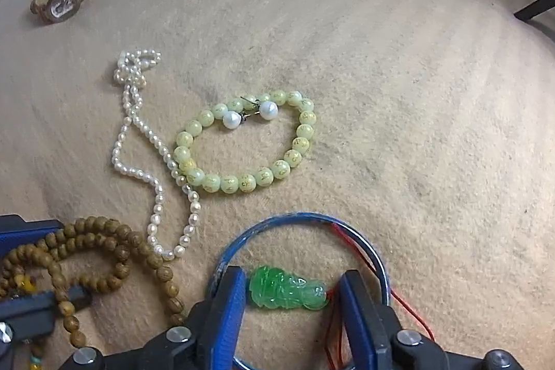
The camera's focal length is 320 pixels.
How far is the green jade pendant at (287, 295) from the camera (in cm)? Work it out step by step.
Actual size: about 1.5 cm
Opposite edges: (287, 310), (288, 272)
Apparent size = sqrt((288 - 287)^2 + (310 - 272)^2) = 38 px
Depth = focal length * actual size / apparent size = 320 * 1.5 / 38 = 12.6 cm
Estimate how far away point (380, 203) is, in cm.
13.3
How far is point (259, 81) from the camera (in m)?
0.158
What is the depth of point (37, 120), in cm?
14.8
